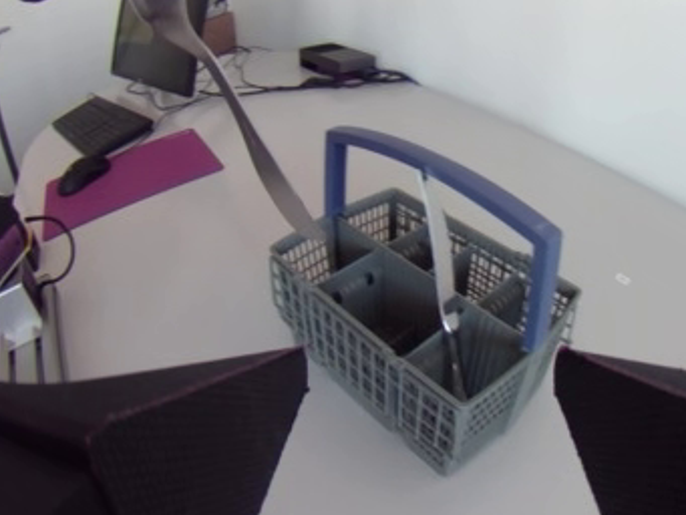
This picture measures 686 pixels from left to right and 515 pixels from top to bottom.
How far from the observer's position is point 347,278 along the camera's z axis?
0.382 meters

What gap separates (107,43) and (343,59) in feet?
6.254

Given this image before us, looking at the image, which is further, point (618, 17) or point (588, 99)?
point (588, 99)

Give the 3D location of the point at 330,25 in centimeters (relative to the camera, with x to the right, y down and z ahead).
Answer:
(-6.6, -74.9, 135.7)

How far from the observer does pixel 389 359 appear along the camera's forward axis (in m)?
0.296

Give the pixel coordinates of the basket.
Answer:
(413, 336)

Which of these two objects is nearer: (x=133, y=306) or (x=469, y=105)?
(x=133, y=306)

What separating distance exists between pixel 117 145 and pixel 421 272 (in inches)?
32.51

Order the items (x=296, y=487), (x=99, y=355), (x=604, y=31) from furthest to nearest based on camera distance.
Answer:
(x=604, y=31)
(x=99, y=355)
(x=296, y=487)

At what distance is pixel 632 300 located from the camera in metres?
0.458

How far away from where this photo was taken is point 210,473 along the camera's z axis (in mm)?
74

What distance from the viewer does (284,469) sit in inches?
13.81

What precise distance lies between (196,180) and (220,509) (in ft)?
2.420

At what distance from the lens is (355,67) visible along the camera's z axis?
113.2 centimetres

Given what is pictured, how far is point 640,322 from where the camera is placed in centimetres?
43.2

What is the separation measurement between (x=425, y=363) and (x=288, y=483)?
154 millimetres

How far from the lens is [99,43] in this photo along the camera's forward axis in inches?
85.83

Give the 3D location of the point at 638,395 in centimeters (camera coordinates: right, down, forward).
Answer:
(5.1, 2.6, 6.6)
